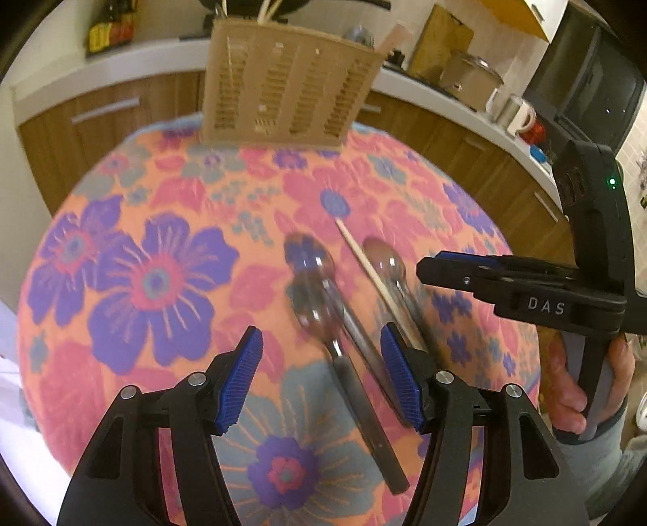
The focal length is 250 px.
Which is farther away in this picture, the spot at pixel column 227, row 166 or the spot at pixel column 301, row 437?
The spot at pixel column 227, row 166
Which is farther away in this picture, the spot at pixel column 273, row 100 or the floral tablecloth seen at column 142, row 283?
The spot at pixel column 273, row 100
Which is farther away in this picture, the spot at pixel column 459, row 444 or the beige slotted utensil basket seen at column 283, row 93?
The beige slotted utensil basket seen at column 283, row 93
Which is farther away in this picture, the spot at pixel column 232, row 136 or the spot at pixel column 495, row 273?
The spot at pixel column 232, row 136
